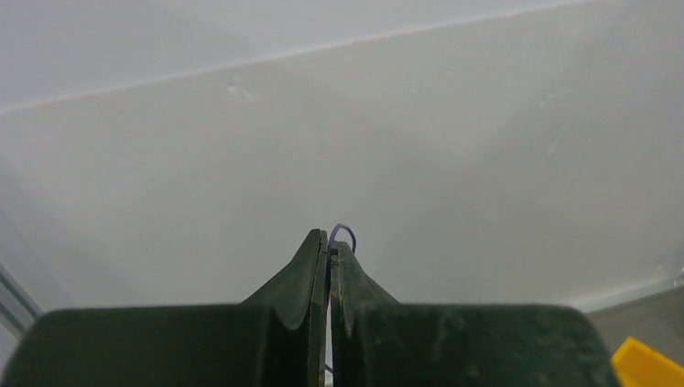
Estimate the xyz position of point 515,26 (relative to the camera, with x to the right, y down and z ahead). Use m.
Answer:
(0.205, -0.199, 0.472)

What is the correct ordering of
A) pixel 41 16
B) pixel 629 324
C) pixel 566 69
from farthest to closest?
pixel 629 324 > pixel 566 69 > pixel 41 16

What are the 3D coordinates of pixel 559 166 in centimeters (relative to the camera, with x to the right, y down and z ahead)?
(33.0, -4.0, 60.2)

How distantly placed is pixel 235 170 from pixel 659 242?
2.590 ft

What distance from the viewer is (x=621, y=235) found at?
716 mm

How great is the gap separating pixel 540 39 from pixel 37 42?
55.2cm

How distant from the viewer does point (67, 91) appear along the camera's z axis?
1.324 ft

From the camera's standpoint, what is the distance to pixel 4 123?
1.331ft

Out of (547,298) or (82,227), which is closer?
(82,227)

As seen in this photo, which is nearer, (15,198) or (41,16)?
(41,16)

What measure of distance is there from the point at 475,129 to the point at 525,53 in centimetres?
10.8

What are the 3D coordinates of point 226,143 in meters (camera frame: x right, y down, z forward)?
(-0.138, -0.060, 0.471)

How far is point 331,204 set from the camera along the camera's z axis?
1.801ft

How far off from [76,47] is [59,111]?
73mm

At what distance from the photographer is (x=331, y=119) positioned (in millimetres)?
484

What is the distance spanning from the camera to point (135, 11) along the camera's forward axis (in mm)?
381

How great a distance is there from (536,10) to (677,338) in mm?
652

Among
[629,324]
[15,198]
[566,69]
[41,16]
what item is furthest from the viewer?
[629,324]

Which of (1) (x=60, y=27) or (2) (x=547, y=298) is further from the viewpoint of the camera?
(2) (x=547, y=298)

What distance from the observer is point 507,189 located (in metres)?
0.603

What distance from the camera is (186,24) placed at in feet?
1.302

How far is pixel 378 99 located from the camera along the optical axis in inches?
19.01

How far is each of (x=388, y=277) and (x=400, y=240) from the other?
7.7cm
